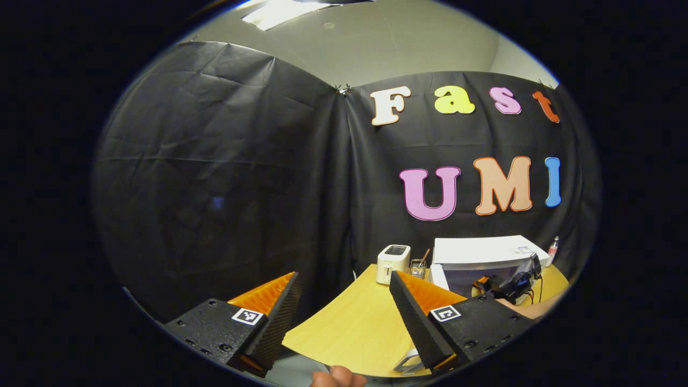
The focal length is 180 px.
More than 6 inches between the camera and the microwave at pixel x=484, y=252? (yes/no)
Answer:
yes
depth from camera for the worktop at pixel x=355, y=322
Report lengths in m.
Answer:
0.404 metres
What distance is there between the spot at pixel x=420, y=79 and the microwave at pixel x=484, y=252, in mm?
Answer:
1154 millimetres
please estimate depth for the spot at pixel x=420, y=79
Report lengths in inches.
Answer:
31.3 inches
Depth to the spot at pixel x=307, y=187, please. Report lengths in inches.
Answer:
30.0 inches
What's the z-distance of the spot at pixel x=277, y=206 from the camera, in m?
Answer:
0.609 metres
